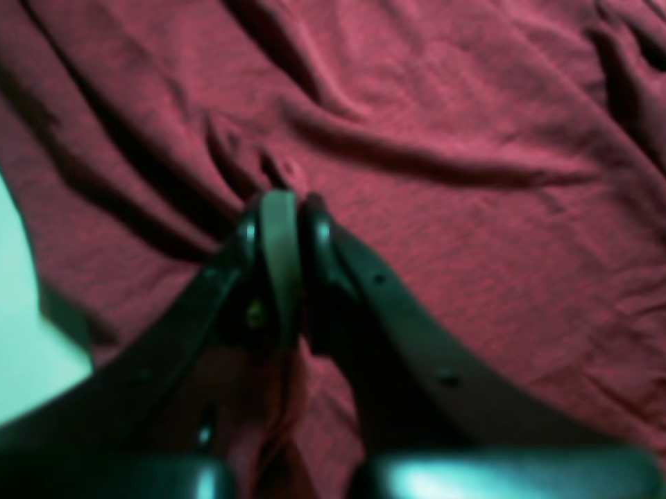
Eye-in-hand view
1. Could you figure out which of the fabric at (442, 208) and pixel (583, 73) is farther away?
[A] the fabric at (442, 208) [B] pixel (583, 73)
[B] pixel (583, 73)
